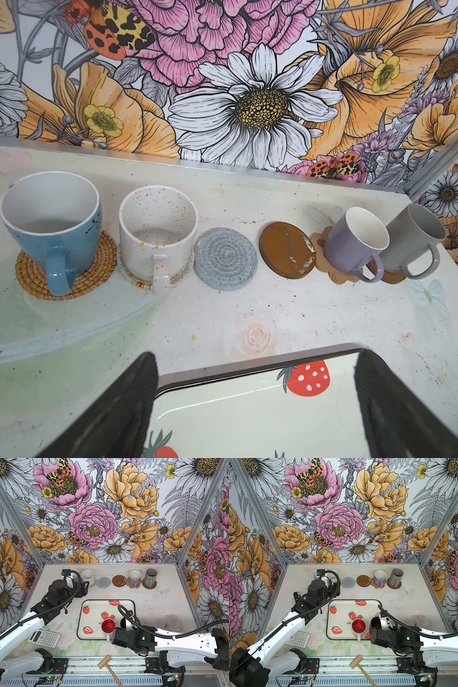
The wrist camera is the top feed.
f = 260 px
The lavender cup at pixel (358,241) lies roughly thirty-seven centimetres from the fingertips.
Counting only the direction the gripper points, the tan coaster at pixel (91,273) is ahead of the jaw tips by twenty-one centimetres.
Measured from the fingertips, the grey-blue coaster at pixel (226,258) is thirty-three centimetres away.
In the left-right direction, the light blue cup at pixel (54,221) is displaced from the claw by twenty-four centimetres to the left.
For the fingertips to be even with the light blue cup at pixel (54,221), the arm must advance twenty-two centimetres.
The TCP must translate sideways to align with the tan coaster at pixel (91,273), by twenty-one centimetres to the left.
